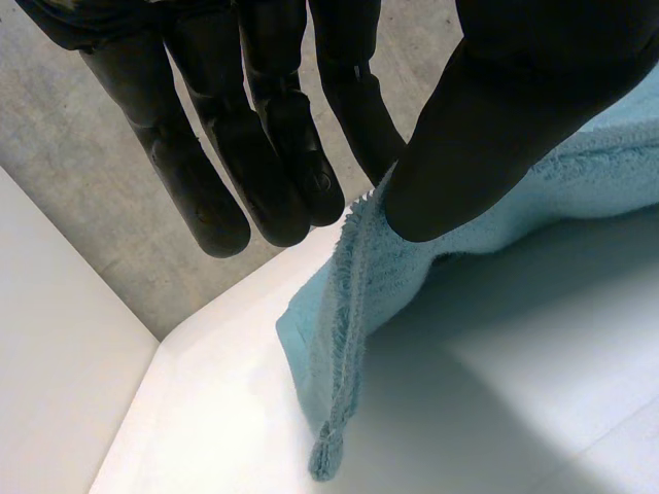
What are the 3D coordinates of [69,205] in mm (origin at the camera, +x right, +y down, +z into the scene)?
(-380, -66, 583)

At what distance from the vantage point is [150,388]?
0.468m

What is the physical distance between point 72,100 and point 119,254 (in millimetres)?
225

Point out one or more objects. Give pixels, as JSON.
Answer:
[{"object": "towel", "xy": [355, 298]}]

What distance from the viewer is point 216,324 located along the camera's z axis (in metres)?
0.527

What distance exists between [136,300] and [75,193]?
179 mm

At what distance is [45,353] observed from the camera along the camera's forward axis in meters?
0.408

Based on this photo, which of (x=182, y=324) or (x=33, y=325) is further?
(x=182, y=324)

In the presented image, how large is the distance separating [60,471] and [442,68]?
69.9cm

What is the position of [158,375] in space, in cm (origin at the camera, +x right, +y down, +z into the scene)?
(-21.3, 15.4, 49.6)

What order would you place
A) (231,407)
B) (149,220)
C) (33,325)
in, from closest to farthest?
(231,407), (33,325), (149,220)

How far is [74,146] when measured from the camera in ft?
1.864

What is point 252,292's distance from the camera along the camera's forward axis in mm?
563

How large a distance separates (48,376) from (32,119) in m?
0.367

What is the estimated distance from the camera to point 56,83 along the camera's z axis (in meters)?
0.547

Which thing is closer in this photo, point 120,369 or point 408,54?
point 120,369

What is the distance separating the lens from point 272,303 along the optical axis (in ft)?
1.576

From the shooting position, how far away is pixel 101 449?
0.387 metres
